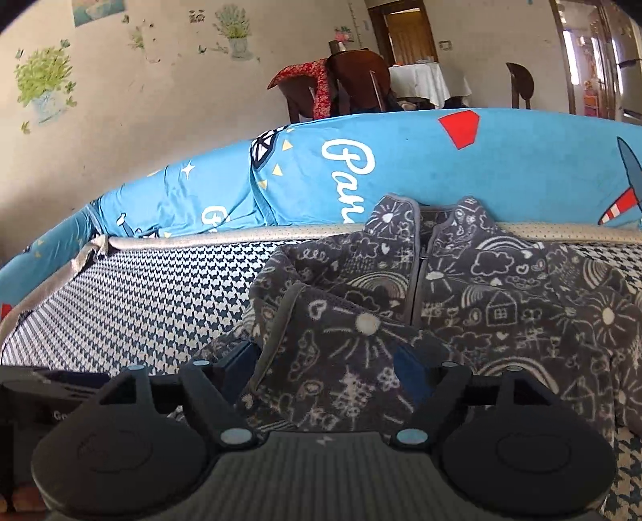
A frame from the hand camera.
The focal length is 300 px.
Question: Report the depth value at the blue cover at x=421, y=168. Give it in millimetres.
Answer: ~386 mm

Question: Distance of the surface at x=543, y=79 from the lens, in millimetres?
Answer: ~2207 mm

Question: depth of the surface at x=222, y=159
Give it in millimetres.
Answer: ~523 mm

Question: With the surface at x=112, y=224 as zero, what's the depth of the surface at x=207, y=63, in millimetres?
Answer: ~573 mm

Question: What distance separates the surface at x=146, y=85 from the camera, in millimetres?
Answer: ~1116 mm

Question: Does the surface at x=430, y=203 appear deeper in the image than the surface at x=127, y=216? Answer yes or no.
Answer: no

